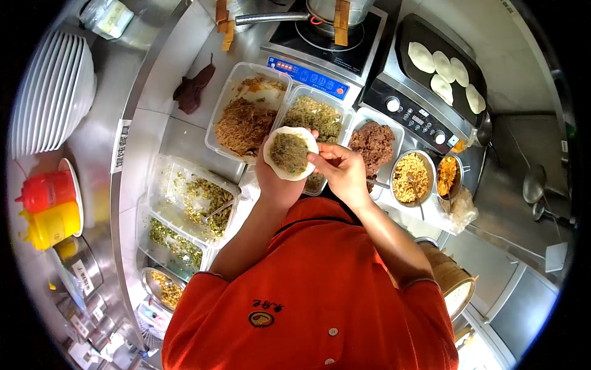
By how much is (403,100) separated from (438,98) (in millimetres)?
120

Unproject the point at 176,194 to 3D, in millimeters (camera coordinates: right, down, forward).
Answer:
(-482, 60, 670)

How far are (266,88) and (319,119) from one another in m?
0.22

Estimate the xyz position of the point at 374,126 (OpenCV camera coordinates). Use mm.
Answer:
(259, -171, 558)

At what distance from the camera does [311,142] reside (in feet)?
1.15

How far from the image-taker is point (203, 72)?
590mm

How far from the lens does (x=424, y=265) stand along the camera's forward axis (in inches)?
11.53

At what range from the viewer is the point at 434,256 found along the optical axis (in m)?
0.74

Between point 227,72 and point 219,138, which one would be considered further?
point 227,72

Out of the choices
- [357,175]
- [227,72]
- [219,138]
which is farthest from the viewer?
[227,72]

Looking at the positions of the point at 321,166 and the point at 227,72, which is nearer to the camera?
the point at 321,166

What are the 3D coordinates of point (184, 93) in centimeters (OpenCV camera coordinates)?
(-43.1, -33.6, 59.6)

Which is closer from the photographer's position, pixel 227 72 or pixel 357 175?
pixel 357 175

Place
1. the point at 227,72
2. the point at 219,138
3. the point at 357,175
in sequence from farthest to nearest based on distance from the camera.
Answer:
the point at 227,72 → the point at 219,138 → the point at 357,175

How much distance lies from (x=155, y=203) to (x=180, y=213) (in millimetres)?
120

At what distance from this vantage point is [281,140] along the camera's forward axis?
349mm

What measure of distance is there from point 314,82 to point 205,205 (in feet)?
1.91

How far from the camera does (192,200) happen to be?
0.66 metres

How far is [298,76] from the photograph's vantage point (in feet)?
1.78

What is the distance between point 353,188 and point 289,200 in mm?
120

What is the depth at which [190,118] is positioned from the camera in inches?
24.56

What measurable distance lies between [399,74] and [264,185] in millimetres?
466

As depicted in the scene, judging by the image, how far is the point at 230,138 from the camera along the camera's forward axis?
0.57 meters
